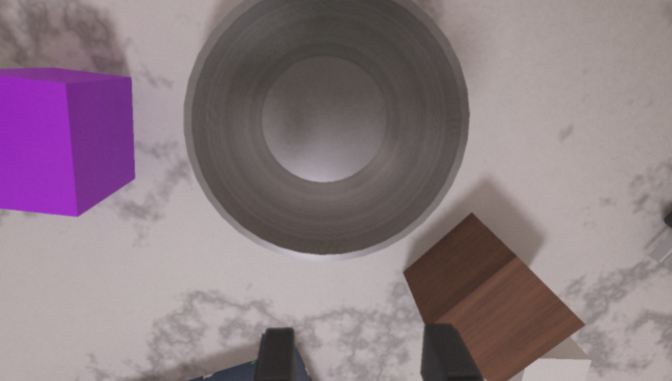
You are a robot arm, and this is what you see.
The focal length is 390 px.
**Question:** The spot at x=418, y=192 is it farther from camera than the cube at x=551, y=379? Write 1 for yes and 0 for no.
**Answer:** 0

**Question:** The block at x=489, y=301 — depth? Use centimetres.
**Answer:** 15.9 cm from the camera.

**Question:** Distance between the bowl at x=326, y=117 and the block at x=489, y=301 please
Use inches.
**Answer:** Just about 4.0 in.

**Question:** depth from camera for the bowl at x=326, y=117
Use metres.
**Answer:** The bowl at x=326, y=117 sits about 0.174 m away.

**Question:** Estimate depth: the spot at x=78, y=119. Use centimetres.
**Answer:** Looks like 13.1 cm.

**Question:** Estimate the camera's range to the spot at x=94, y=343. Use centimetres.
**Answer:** About 21.0 cm from the camera.

